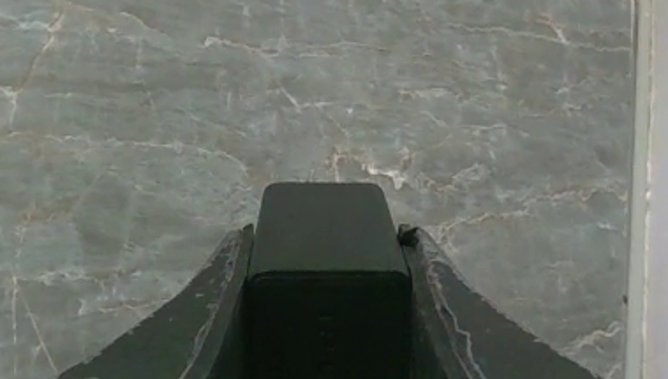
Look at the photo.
Where along the depth axis is the surface at [476, 156], counting from the camera (centimeters)?
Answer:
Roughly 37.7 cm.
So how far away from us is the surface at [198, 30] in this picture (centimeters)?
Answer:
Roughly 35.5 cm.
Tell me if the surface at [517, 201] is beyond 92 cm from the camera. True or false?
Answer:
False.
what is distance between the surface at [453, 376] and the surface at [476, 156]
Report lengths in centimeters.
Answer:
Roughly 30.7 cm.
Tell me the distance from the viewpoint to the surface at [453, 376]. Report lengths in centimeters.
Answer:
Roughly 7.9 cm.
Checking: how far is the surface at [589, 286] from my camera right now (centimeters)?
Answer:
Roughly 37.2 cm.
What is the distance between the camera and the surface at [11, 198] (centimeters)?
Answer:
Roughly 30.7 cm.
